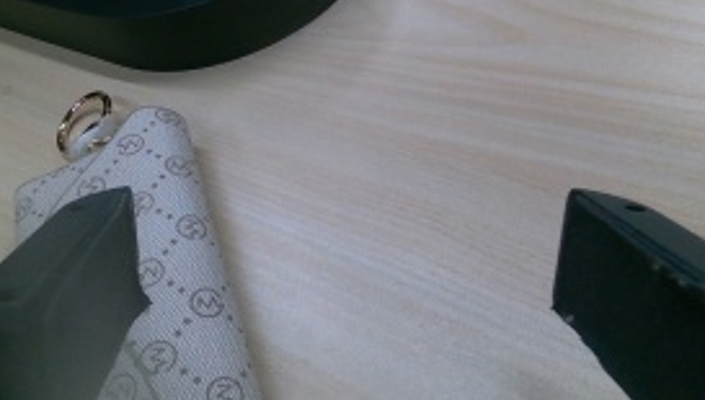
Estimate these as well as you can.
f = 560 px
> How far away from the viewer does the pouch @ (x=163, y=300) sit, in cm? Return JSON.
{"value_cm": 13.9}
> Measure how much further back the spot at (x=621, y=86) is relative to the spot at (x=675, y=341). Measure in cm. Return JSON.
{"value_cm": 10.6}
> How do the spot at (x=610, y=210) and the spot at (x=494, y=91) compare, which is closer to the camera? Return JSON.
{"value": "spot at (x=610, y=210)"}
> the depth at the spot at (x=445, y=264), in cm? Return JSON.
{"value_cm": 16.0}
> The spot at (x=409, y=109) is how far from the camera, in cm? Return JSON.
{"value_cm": 19.2}
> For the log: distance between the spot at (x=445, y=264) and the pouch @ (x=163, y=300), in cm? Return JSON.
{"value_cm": 7.7}
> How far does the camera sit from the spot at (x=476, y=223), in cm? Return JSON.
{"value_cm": 16.5}
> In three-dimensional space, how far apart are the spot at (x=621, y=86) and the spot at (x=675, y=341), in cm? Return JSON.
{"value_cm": 12.6}
